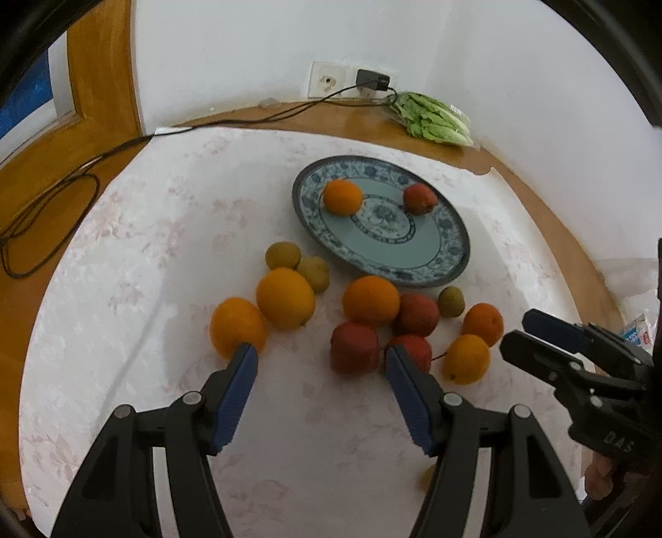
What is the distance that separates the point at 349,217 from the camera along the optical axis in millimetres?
222

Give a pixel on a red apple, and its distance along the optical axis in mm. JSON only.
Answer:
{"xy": [355, 347], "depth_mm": 133}

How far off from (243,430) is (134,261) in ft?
0.50

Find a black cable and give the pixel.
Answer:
(248,120)

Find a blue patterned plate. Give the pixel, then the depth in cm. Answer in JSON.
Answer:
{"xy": [435, 265], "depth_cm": 20.5}

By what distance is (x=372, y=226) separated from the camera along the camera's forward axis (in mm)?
220

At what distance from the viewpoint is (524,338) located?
0.338 feet

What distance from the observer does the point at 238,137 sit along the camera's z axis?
29.6cm

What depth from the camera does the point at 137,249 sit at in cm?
16.9

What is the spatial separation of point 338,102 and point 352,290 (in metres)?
0.51

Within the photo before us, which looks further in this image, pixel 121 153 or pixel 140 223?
pixel 121 153

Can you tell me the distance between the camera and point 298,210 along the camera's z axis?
0.20 m

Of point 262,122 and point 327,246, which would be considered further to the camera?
point 262,122

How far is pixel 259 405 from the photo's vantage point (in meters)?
0.13

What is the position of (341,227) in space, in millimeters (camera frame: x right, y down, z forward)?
(17, -47, 211)

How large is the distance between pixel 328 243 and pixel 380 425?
5.24 inches

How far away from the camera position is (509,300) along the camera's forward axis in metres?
0.21

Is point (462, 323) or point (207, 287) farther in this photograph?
point (462, 323)

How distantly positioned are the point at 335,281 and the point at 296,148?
0.21 meters

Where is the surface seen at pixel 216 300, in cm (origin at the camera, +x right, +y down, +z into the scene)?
(-7.0, 1.2, 16.0)
